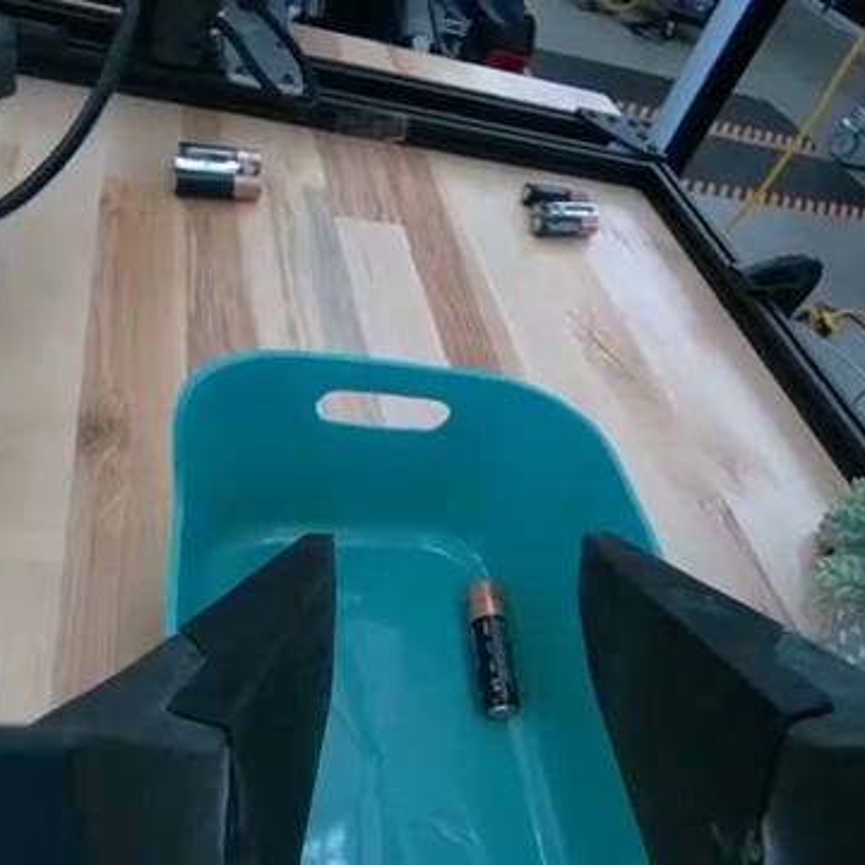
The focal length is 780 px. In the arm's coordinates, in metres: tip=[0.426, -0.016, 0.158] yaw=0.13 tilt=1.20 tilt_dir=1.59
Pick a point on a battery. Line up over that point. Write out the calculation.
Battery: at (491, 623)
Spot straight below the gripper: below the image
Gap right in the image ≈ 0.069 m
Gap up in the image ≈ 0.094 m
Image right, in the arm's axes = (cos(yaw), sin(yaw)) = (cos(0.13), sin(0.13)) = (0.992, 0.130)
Image up, in the arm's axes = (-sin(yaw), cos(yaw)) = (-0.130, 0.992)
Move = gap right · image right + gap up · image up = 0.069 · (0.992, 0.130) + 0.094 · (-0.130, 0.992) = (0.056, 0.102) m
Target = tip + move = (0.426, -0.016) + (0.056, 0.102) = (0.482, 0.086) m
Distance to move = √(0.056² + 0.102²) = 0.116 m
Already lined up (within 0.02 m)? 0.116 ≥ 0.02, so no
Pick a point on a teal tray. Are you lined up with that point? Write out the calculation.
Teal tray: at (469, 500)
Spot straight below the gripper: below the image
Gap right in the image ≈ 0.058 m
Gap up in the image ≈ 0.137 m
Image right, in the arm's axes = (cos(yaw), sin(yaw)) = (cos(0.13), sin(0.13)) = (0.992, 0.130)
Image up, in the arm's axes = (-sin(yaw), cos(yaw)) = (-0.130, 0.992)
Move = gap right · image right + gap up · image up = 0.058 · (0.992, 0.130) + 0.137 · (-0.130, 0.992) = (0.040, 0.143) m
Target = tip + move = (0.426, -0.016) + (0.040, 0.143) = (0.466, 0.127) m
Distance to move = √(0.040² + 0.143²) = 0.148 m
Lined up (within 0.02 m)? 0.148 ≥ 0.02, so no
